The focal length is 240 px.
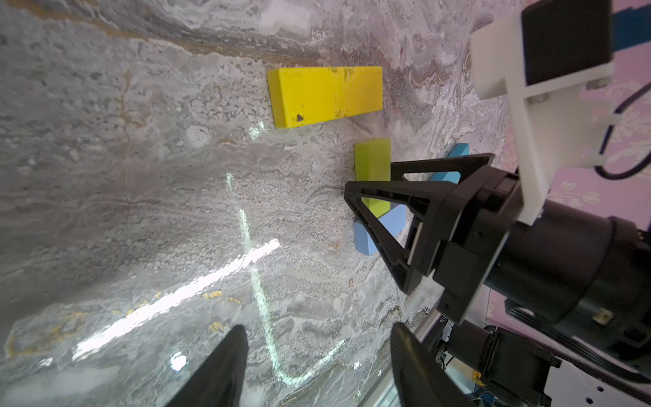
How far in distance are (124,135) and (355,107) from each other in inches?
5.06

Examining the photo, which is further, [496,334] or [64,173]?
[496,334]

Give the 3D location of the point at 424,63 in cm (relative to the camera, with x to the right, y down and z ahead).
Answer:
(9.8, -13.0, 23.6)

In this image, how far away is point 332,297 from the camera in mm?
209

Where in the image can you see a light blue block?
(365, 238)

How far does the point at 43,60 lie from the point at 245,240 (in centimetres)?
10.4

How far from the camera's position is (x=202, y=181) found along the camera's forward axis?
11.8 centimetres

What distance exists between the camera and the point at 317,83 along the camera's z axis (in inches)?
5.41

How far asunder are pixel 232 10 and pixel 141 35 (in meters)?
0.043

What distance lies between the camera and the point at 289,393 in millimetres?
194

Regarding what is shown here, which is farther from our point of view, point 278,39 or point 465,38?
point 465,38

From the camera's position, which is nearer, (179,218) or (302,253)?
(179,218)

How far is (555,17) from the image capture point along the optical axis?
91 millimetres

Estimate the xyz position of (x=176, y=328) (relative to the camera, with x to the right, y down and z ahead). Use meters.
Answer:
(-0.079, 0.062, 0.124)

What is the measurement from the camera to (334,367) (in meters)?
0.231

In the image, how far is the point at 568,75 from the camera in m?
0.092

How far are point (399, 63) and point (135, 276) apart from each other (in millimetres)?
236

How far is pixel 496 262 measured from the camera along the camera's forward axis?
0.128 metres
